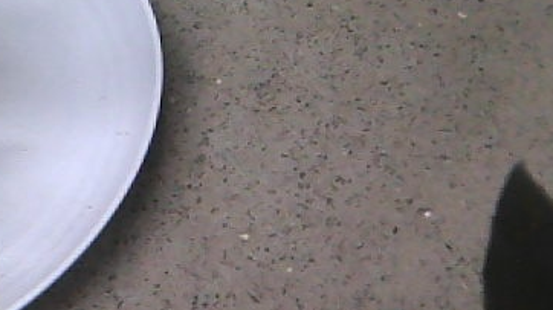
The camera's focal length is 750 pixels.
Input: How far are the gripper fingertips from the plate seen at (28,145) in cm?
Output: 20.2 cm
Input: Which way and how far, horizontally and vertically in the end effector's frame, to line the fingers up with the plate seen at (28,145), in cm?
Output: 8.1 cm to the left, 6.8 cm down
